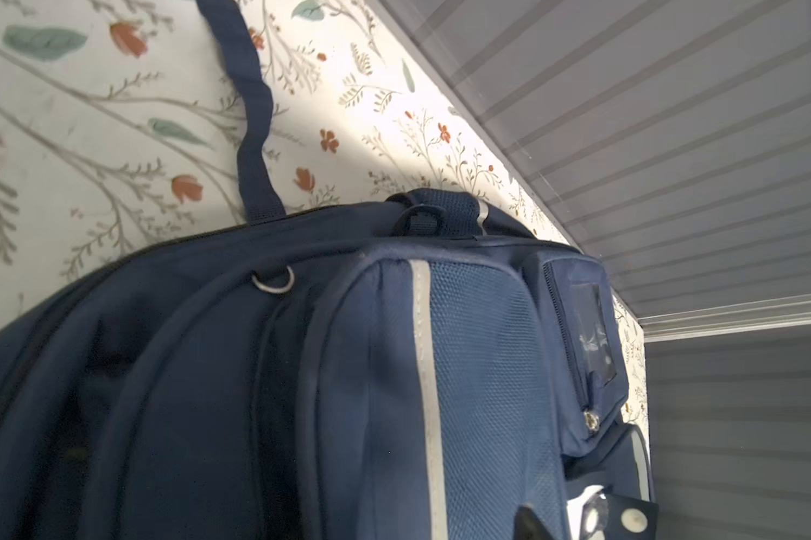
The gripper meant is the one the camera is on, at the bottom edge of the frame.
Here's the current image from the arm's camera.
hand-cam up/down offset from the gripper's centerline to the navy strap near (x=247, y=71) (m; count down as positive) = -0.12
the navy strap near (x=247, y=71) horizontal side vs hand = left
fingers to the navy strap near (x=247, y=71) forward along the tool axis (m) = 0.21
